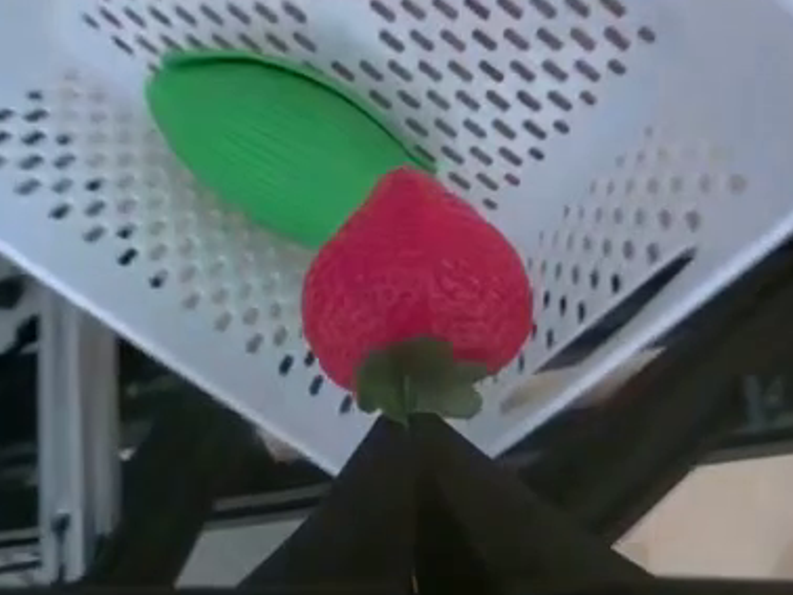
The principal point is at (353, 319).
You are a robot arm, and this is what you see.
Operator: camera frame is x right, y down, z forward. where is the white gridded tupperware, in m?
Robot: (0.076, -0.068, 0.189)
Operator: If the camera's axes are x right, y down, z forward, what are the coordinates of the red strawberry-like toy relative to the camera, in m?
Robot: (0.011, -0.004, 0.108)
